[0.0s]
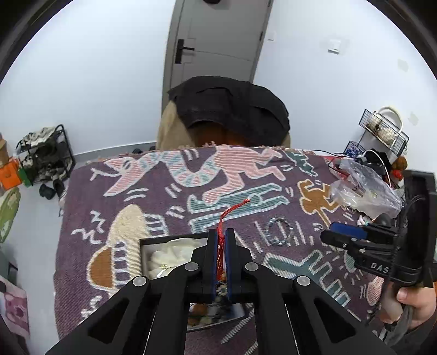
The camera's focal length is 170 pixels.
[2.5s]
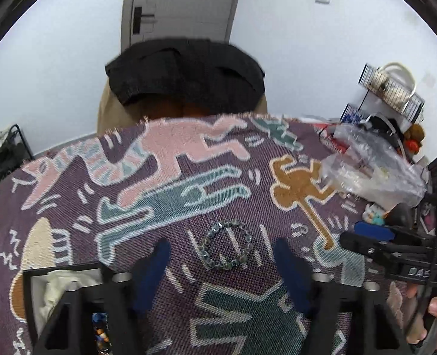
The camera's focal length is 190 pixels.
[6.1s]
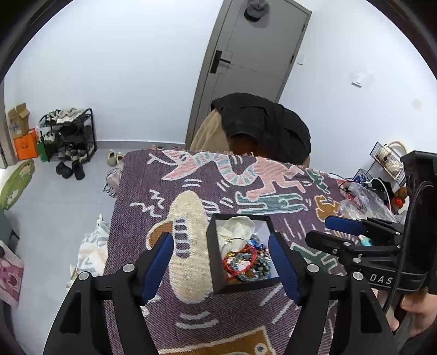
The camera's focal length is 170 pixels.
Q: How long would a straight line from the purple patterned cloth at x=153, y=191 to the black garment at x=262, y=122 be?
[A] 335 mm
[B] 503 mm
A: B
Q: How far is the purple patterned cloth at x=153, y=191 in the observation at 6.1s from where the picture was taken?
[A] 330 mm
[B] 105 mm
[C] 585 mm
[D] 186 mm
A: A
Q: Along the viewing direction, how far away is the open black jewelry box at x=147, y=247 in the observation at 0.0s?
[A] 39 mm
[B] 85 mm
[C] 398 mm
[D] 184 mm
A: D
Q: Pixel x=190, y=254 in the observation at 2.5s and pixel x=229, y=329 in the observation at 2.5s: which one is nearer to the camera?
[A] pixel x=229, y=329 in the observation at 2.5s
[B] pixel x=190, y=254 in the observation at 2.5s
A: A
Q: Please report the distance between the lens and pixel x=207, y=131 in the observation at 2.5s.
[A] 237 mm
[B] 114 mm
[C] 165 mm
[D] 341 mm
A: D
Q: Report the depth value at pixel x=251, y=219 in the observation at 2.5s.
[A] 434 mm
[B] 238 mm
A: B
